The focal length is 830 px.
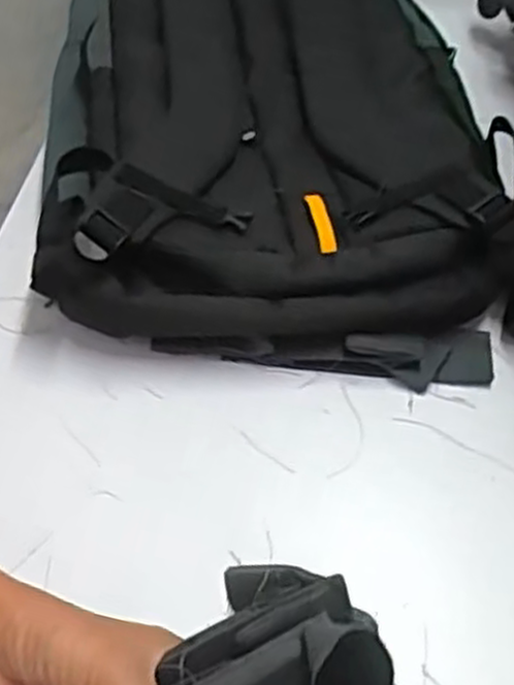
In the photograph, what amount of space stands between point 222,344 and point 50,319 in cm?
14.3

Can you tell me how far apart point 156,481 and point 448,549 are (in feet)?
0.598

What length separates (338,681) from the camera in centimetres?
28.5

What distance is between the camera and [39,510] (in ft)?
1.671

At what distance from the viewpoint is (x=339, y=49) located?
79.9 cm

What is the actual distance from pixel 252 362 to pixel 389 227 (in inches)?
5.28

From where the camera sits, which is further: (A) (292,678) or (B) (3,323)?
(B) (3,323)

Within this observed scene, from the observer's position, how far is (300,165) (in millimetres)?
669

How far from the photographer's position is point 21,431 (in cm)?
54.8

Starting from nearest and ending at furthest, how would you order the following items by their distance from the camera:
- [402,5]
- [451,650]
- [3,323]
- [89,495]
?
[451,650] → [89,495] → [3,323] → [402,5]

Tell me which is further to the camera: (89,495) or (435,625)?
(89,495)

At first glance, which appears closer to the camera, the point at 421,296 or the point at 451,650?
the point at 451,650

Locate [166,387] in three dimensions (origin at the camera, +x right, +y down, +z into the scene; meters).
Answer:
(-0.064, 0.032, 0.580)

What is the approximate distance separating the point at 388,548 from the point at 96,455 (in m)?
0.194

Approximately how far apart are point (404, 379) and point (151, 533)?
20.5cm

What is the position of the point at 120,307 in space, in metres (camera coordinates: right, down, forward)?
(-0.092, -0.023, 0.556)

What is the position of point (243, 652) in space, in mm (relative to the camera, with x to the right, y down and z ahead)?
(-6, 124, 326)

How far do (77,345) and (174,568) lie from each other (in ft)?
0.656

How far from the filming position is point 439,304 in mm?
578

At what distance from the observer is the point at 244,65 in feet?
2.570

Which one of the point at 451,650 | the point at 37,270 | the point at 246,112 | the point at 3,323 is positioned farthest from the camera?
the point at 246,112

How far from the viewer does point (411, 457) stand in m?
0.536

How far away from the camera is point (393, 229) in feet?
1.921
